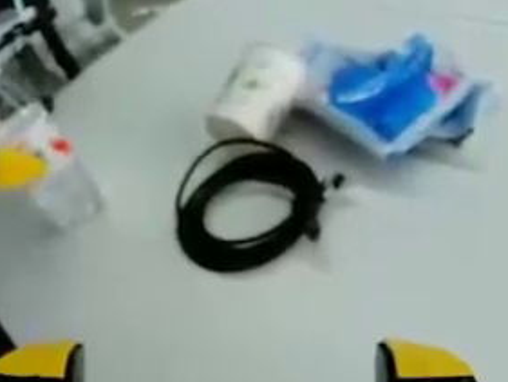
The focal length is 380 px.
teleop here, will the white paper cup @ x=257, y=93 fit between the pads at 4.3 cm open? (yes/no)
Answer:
no
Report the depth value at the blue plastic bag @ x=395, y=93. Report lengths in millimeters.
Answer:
Estimated at 277 mm.
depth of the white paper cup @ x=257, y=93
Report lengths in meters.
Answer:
I'd say 0.296 m.
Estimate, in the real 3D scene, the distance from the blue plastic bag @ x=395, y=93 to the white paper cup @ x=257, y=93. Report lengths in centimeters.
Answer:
11.1 cm
